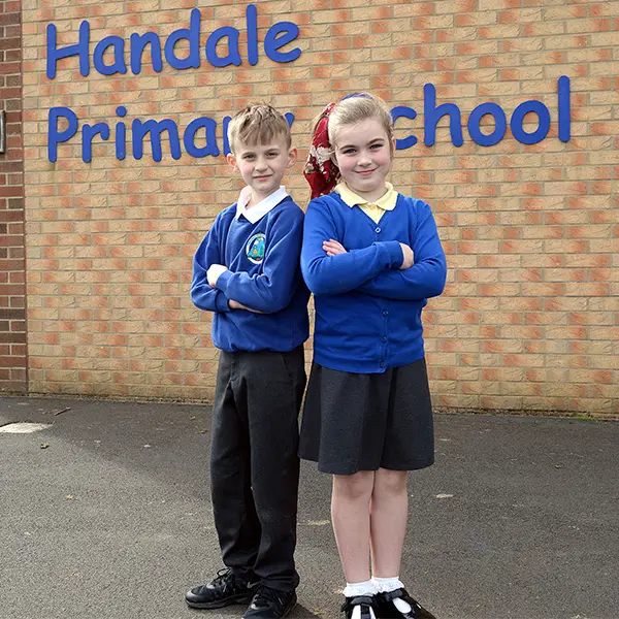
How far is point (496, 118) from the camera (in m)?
6.078
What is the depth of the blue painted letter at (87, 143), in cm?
681.2
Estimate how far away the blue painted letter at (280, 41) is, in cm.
639.5
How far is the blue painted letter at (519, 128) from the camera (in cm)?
600.4
